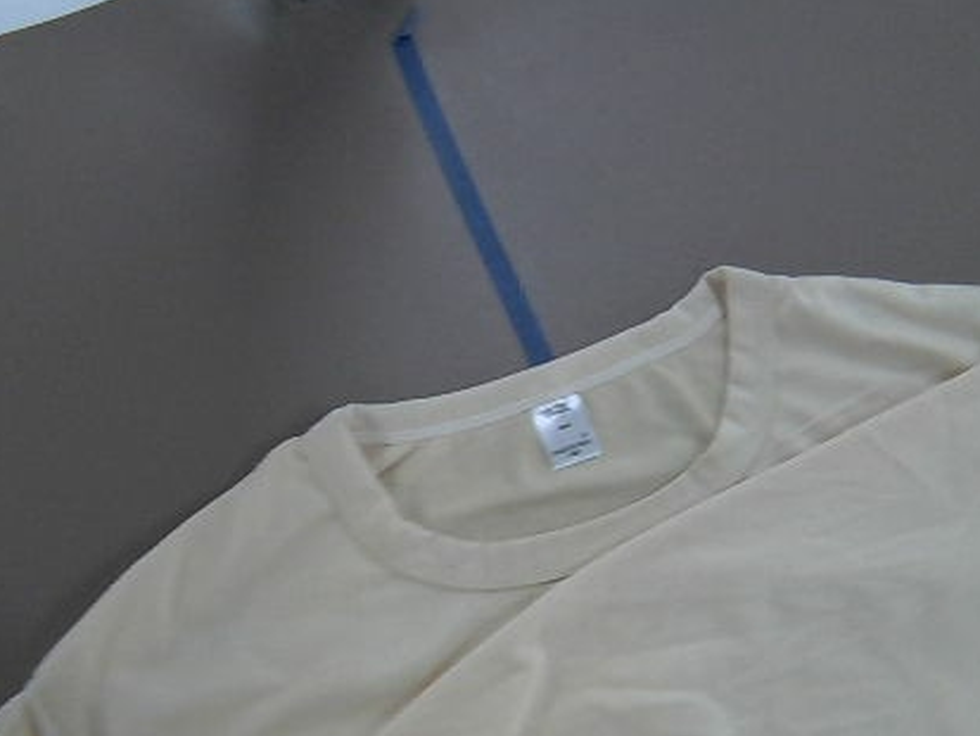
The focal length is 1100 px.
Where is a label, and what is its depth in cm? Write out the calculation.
Location: (565, 430)
Opposite edges: (555, 402), (577, 462)
Size in the image = sqrt((577 - 555)^2 + (462 - 402)^2) = 64 px
Actual size ≈ 2.5 cm
Distance = focal length * actual size / size in the image = 1100 * 2.5 / 64 = 43.0 cm
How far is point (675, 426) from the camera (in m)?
0.42
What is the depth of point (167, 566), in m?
0.39
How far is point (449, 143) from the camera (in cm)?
44.7
